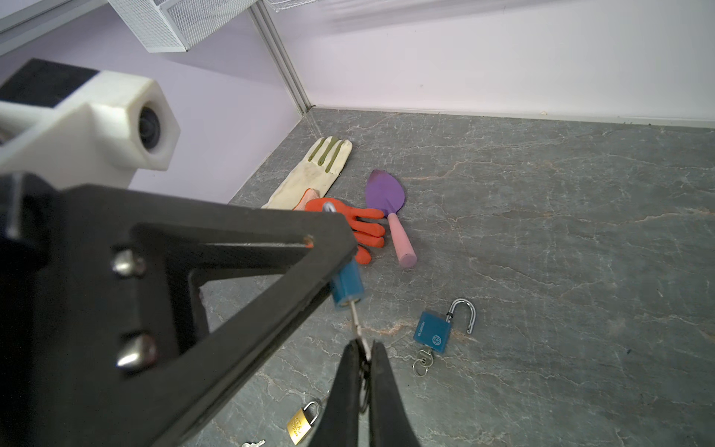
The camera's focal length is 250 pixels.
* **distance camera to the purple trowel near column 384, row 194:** 468 mm
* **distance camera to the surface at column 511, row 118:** 494 mm
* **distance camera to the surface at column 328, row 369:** 335 mm
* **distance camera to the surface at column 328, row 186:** 537 mm
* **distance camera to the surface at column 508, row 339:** 293 mm
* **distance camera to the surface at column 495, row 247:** 359 mm
